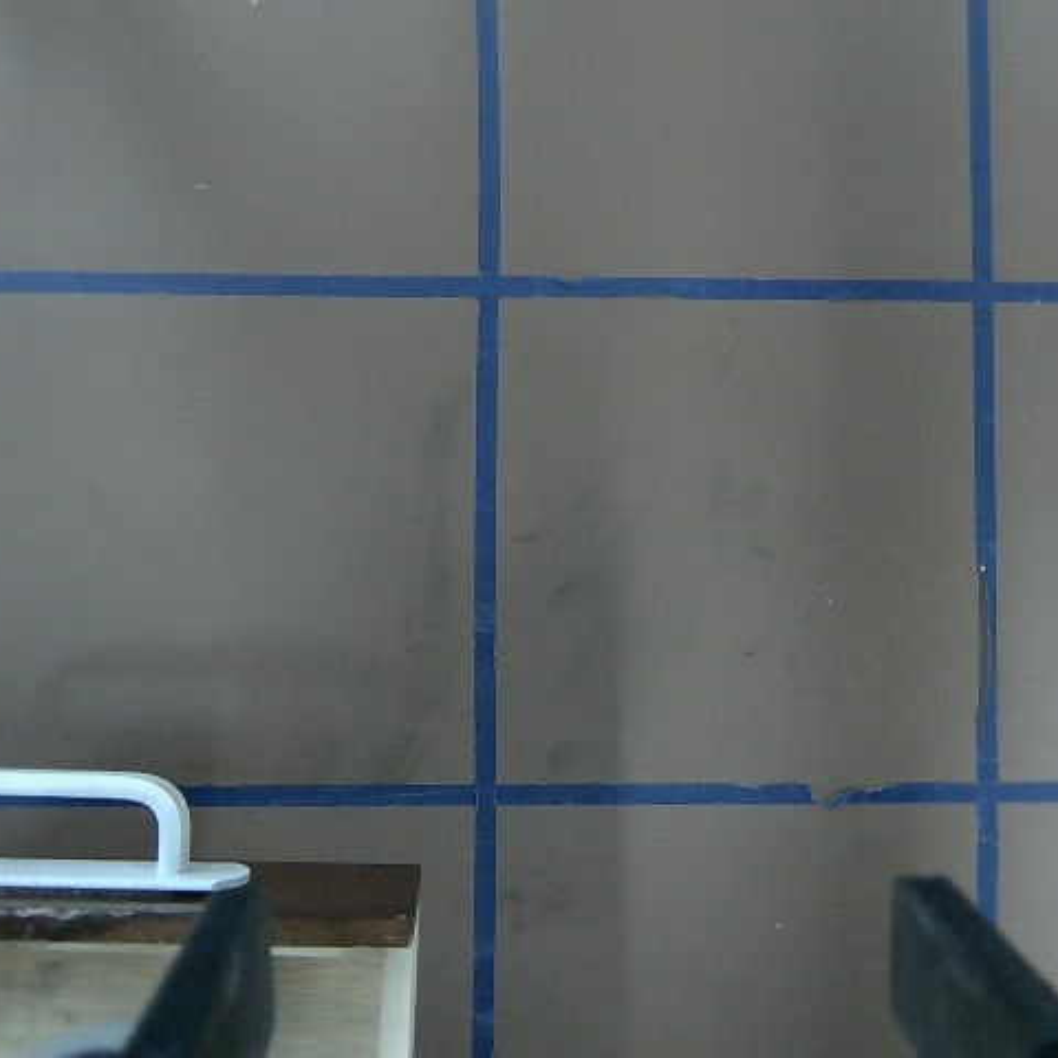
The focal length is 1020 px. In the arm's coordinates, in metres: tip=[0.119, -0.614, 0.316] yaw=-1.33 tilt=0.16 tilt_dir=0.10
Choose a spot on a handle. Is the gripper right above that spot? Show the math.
Handle: at (173, 871)
Where the gripper would land: (512, 697)
Gap right in the image ≈ -0.114 m
Gap up in the image ≈ -0.038 m
Image right, in the arm's axes = (cos(yaw), sin(yaw)) = (cos(-1.33), sin(-1.33)) = (0.238, -0.971)
Image up, in the arm's axes = (-sin(yaw), cos(yaw)) = (0.971, 0.238)
Move = gap right × image right + gap up × image up = -0.114 × (0.238, -0.971) + (-0.038) × (0.971, 0.238) = (-0.064, 0.102) m
New position = tip + move = (0.119, -0.614) + (-0.064, 0.102) = (0.055, -0.512) m
Distance to move = √((-0.064)² + 0.102²) = 0.120 m
Lined up (within 0.02 m)? 0.120 ≥ 0.02, so no
